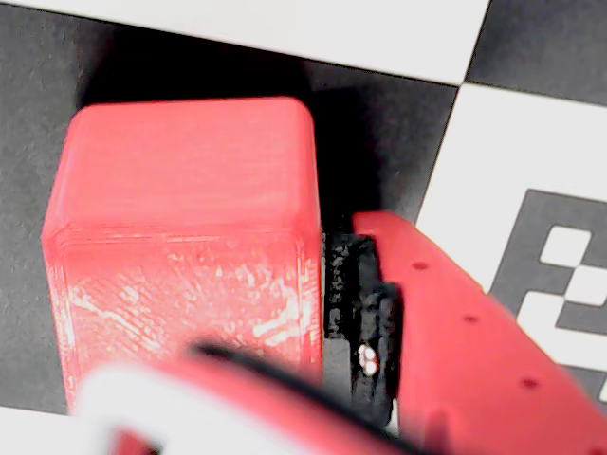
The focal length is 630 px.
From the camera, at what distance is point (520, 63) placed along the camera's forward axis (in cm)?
11.3

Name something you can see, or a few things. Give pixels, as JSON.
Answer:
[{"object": "red cube", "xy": [180, 180]}]

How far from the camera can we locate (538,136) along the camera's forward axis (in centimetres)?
12.2

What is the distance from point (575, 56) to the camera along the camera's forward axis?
0.11 metres
